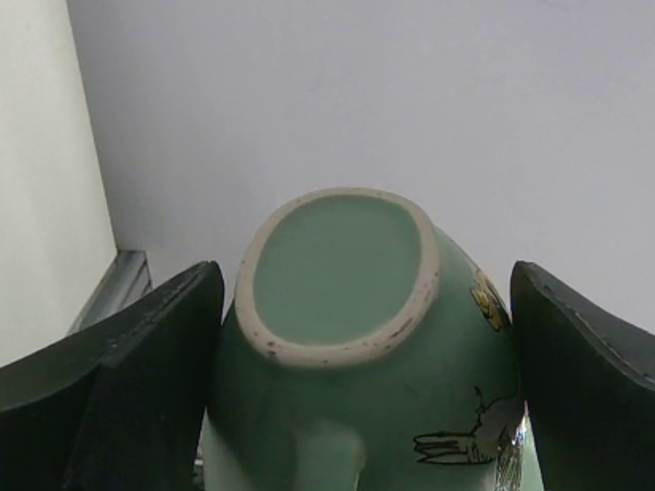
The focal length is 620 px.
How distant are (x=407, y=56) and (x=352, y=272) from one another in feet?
1.738

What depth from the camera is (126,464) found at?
9.6 cm

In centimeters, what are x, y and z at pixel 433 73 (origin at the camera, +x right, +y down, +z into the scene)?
(10.8, -17.5, 61.8)

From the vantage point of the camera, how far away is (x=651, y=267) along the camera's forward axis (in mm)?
724

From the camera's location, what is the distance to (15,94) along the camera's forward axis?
1.540 feet

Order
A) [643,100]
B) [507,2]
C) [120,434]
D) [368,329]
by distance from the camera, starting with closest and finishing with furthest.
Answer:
[120,434]
[368,329]
[507,2]
[643,100]

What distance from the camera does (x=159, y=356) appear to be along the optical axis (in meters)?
0.108

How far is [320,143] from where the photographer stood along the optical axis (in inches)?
26.26

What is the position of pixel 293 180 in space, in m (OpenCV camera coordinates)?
(-0.038, -0.073, 0.694)

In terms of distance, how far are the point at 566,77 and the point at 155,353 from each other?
1.978 feet

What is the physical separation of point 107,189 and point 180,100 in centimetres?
14.4

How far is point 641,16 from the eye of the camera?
1.879 ft

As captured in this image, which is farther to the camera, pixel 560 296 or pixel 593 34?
pixel 593 34

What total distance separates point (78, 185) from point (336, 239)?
50.6 cm

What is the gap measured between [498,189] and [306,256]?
0.591m

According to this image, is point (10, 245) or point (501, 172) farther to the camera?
point (501, 172)

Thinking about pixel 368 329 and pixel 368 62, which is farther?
pixel 368 62

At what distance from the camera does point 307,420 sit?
11.3cm

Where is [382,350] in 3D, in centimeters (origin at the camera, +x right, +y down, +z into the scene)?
(1.0, 1.8, 11.1)

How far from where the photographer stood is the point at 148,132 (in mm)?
670

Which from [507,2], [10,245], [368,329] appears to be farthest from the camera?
[507,2]

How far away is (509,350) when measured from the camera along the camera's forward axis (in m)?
0.129
